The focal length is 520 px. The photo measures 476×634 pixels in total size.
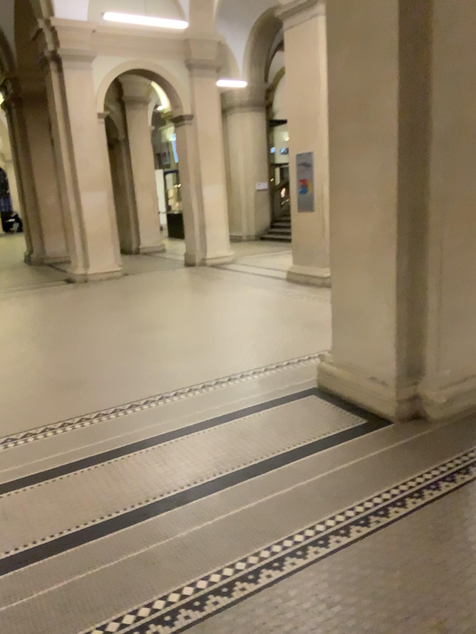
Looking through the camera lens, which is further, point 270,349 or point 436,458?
point 270,349

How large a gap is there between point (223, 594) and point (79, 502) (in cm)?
104

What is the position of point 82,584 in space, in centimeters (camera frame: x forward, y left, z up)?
(213, 64, -112)

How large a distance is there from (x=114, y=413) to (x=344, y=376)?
5.63ft

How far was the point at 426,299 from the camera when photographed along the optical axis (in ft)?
11.1

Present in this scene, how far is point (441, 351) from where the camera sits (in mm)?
3385

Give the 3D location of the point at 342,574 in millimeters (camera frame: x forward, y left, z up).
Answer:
(2102, -424, -1067)

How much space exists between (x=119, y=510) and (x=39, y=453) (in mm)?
932

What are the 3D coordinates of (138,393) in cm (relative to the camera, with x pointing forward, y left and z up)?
(417, 78, -67)

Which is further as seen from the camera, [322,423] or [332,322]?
[332,322]

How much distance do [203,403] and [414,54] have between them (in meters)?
2.71

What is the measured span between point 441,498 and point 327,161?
2.32 metres

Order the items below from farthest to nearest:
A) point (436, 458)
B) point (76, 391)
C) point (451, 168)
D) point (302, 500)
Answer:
point (76, 391)
point (451, 168)
point (436, 458)
point (302, 500)

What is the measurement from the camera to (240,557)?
2.24m

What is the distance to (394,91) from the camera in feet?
10.4

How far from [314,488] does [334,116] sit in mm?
2434

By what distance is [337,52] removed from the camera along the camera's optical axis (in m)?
3.47

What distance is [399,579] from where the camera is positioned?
6.75ft

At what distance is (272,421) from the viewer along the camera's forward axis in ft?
11.7

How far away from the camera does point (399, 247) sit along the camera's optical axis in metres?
3.30

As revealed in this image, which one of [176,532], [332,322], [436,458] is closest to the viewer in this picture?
[176,532]

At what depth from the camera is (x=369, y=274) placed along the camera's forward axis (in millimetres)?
3562

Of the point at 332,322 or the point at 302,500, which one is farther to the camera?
the point at 332,322
